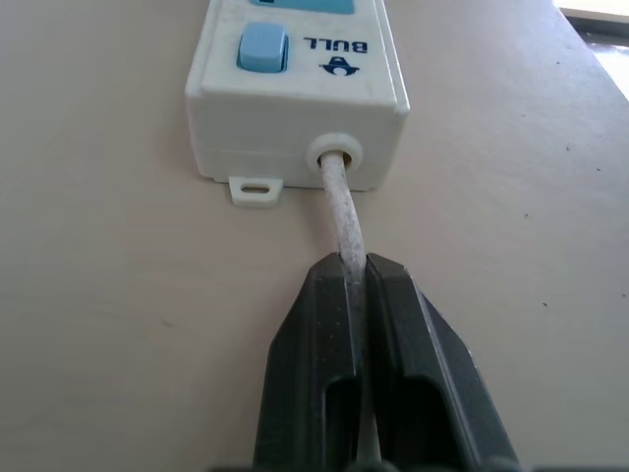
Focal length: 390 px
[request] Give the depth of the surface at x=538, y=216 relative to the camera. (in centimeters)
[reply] Around 13 cm.
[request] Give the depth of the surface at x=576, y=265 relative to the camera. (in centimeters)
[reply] Around 12 cm.
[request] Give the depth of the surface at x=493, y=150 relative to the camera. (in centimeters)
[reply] Around 15 cm.
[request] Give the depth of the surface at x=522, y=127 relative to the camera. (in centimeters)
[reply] Around 16 cm.
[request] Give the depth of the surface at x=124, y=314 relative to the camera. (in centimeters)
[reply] Around 9 cm.
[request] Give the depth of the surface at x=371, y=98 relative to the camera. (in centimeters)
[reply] Around 10 cm.
